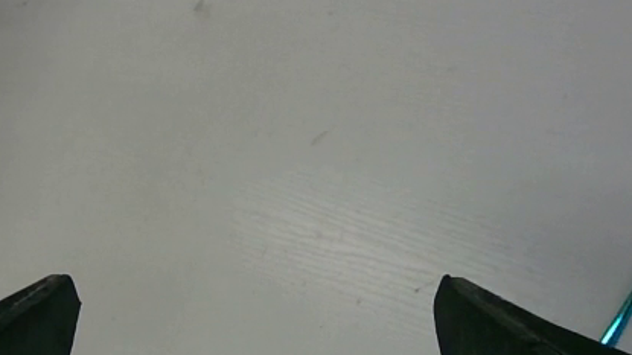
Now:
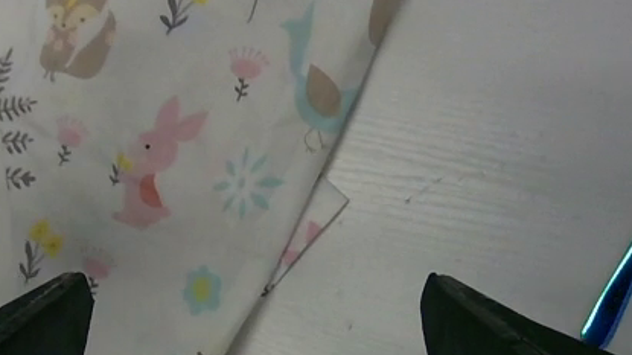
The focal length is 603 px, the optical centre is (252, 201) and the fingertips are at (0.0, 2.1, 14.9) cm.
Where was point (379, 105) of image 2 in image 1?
[400, 209]
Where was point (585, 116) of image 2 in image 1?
[566, 240]
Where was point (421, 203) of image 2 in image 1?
[427, 293]
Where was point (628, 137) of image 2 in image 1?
[599, 262]
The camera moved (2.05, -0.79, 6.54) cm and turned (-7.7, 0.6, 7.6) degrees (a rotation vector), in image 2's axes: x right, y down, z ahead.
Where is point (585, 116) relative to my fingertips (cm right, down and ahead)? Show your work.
Match in image 1: (566, 240)
Lens distortion: small
With the camera's turn undone = (566, 240) rotated by (7.7, -0.6, -7.6) degrees = (557, 118)
Parallax in x = 557 - 585 = -28 px
Pixels from centre = 557 - 252 = 305 px
Depth = (focal length * move right - pixels from centre * move ahead) / parallax = (603 * 2.05 - 305 * 6.54) / (-28) = (1236.15 - 1994.7) / (-28) = -758.55 / (-28) = 27.1 cm
Right of the camera: about 15.2 cm
Down from the camera: about -3.8 cm
Offset = (right, down, depth) - fingertips = (15.2, -3.8, 27.1) - (0.0, 2.1, 14.9) = (15.2, -5.9, 12.2) cm
Between the fingers? no
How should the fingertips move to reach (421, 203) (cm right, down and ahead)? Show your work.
Match in image 1: (427, 293)
Lens distortion: small, but the shift is too small to rely on once the turn is undone
Depth: about 28.9 cm
Right of the camera = (x - centre x) * depth / focal length = (421 - 252) * 28.9 / 603 = 8.1 cm
Down from the camera = (y - centre y) * depth / focal length = (203 - 201) * 28.9 / 603 = 0.1 cm
Offset = (right, down, depth) - fingertips = (8.1, 0.1, 28.9) - (0.0, 2.1, 14.9) = (8.1, -2.0, 14.0) cm
Between the fingers? no
